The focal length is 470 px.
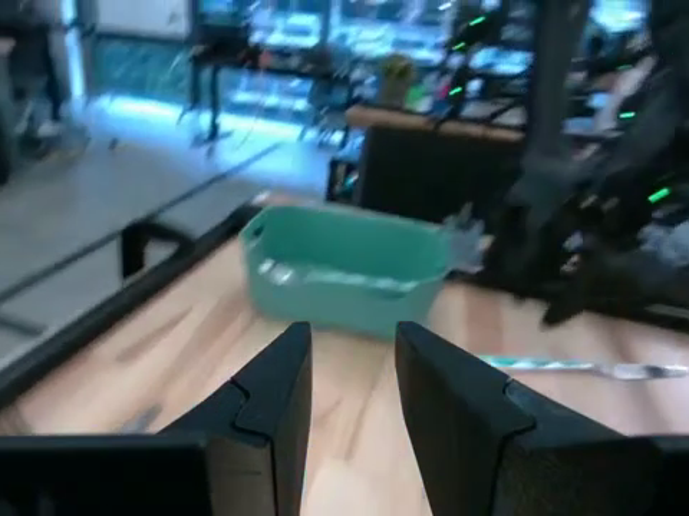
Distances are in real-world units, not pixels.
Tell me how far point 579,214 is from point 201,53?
4112 mm

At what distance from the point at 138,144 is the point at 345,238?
4064 mm

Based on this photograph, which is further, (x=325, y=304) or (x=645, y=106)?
(x=325, y=304)

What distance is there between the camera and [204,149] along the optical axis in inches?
160.81

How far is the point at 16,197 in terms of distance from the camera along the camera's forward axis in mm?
2687

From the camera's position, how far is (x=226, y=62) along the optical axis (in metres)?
3.87

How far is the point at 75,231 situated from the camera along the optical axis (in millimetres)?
2376

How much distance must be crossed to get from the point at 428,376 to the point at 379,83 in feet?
6.87

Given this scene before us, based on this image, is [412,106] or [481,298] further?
[412,106]

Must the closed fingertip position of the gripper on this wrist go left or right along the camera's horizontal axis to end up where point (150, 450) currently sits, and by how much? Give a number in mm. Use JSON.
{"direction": "left", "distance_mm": 17}

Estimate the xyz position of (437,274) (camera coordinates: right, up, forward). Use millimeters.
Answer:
(88, -16, 456)

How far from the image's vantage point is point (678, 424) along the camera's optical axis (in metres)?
0.40

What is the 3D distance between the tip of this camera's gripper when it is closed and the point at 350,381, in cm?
29.8

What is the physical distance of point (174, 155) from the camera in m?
3.85

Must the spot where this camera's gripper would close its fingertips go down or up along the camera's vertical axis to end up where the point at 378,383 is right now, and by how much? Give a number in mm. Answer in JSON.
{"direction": "down", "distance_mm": 87}

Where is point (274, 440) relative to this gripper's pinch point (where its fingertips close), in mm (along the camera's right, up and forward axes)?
(-11, -3, -53)

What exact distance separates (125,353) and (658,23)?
19.06 inches

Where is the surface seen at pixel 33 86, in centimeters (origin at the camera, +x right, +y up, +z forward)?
(-240.4, 132.9, 341.5)

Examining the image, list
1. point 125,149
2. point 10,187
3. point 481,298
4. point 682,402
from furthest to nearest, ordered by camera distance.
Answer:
point 125,149 → point 10,187 → point 481,298 → point 682,402

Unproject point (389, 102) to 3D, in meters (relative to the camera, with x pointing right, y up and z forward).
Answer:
(0.190, 0.668, 2.018)

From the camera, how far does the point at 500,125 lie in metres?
1.70

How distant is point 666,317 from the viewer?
54.6 centimetres

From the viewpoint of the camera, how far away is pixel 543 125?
0.53m

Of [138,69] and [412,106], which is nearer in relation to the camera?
[412,106]

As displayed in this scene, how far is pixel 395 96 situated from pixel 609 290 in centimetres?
177.3

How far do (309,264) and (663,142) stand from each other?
35.3cm

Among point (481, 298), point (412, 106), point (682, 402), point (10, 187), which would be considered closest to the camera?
point (682, 402)
